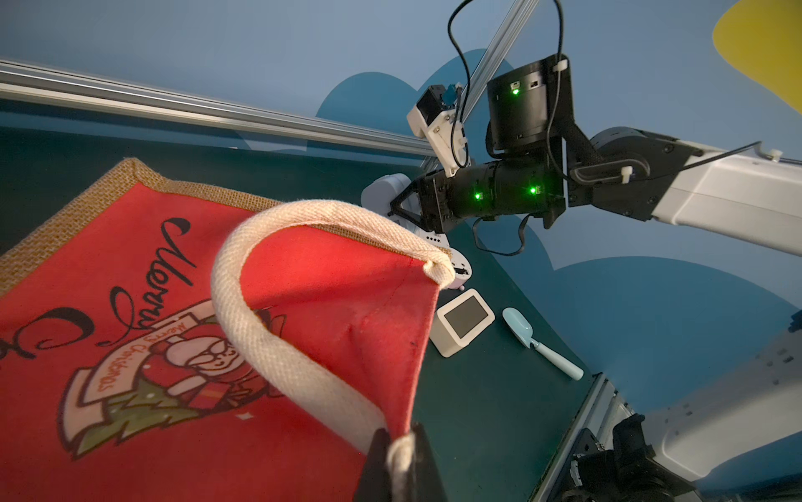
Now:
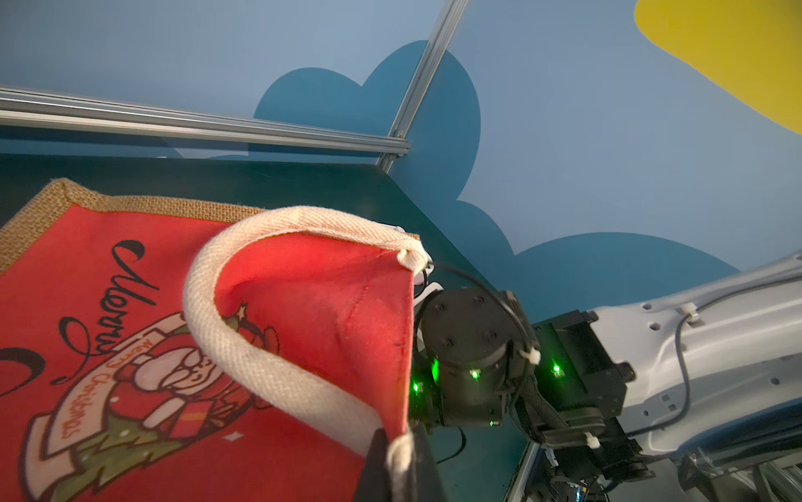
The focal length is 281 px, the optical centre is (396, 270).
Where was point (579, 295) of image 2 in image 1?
[621, 320]
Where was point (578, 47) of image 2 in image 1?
[648, 65]
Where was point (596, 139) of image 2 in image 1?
hidden
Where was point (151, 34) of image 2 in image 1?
[239, 38]
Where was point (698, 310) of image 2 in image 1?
moved
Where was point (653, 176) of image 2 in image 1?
hidden
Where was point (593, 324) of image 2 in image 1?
moved
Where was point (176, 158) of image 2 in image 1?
[245, 149]
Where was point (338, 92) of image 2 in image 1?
[394, 96]
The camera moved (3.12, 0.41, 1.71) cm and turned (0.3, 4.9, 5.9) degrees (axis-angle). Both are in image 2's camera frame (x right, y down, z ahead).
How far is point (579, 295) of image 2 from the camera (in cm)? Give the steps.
In image 1: (621, 320)
Lens distortion: small
Without the rotation = (621, 320) rotated by (-0.3, -4.9, -5.9) degrees = (588, 298)
Disparity in x = 588 − 579 = 9 px, too small to triangulate
Depth ≈ 61.4 cm
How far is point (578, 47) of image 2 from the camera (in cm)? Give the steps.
In image 1: (648, 65)
Lens distortion: small, but non-square pixels can throw off triangulation
Depth ≈ 53.0 cm
